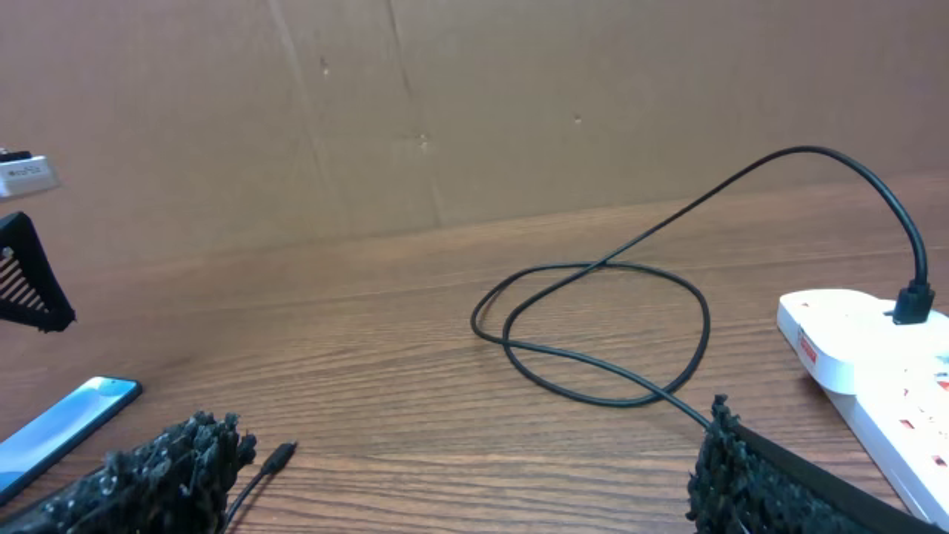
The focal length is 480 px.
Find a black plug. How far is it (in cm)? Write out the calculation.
Location: (914, 301)
Endpoints: (908, 324), (919, 284)
Size in pixels = sqrt((919 - 908)^2 + (324 - 284)^2) = 41 px
True size: about 2.3 cm
Depth = focal length * true size / size in pixels = 480 * 2.3 / 41 = 26.9 cm
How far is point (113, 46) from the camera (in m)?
0.616
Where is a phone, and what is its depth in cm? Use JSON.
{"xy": [57, 430], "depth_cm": 40.9}
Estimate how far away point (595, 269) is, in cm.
48.2
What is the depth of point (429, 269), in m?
0.553
